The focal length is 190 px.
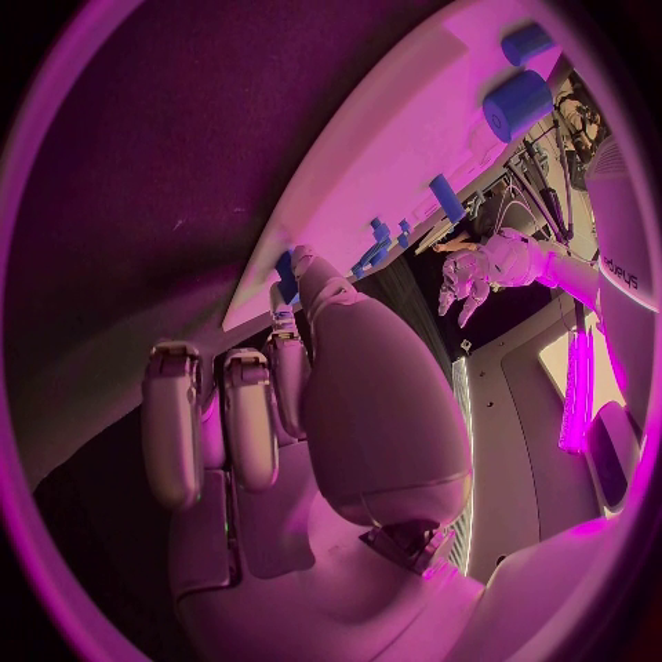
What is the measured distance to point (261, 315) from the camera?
0.233 metres

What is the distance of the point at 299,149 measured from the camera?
0.219ft

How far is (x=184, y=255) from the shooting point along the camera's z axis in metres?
0.071

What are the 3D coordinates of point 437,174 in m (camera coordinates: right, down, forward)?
(0.099, -0.112, 0.125)

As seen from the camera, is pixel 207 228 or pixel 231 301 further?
pixel 231 301

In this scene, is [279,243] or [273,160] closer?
[273,160]

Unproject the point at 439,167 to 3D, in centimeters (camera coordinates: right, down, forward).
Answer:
(9.6, -11.1, 11.7)

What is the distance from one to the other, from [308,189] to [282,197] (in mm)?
15

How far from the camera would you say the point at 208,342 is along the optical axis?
184 mm

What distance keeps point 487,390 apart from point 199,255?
2.590 m

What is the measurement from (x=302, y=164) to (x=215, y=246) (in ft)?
0.180

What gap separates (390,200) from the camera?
134 millimetres

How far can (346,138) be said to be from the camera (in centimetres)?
6.2

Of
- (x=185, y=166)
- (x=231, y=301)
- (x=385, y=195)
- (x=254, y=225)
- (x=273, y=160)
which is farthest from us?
(x=231, y=301)

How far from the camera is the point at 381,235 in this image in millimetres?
134

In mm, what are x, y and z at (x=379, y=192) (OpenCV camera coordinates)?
(36, -75, 109)

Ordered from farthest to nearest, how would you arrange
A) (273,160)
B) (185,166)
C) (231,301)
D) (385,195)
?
(231,301) > (385,195) > (273,160) > (185,166)

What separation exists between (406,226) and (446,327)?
8.984ft

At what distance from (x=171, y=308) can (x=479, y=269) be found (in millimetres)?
502

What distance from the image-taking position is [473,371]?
2094 millimetres

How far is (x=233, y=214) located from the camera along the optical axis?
0.075 m

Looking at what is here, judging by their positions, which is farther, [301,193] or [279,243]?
[279,243]

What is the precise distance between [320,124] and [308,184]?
23 millimetres
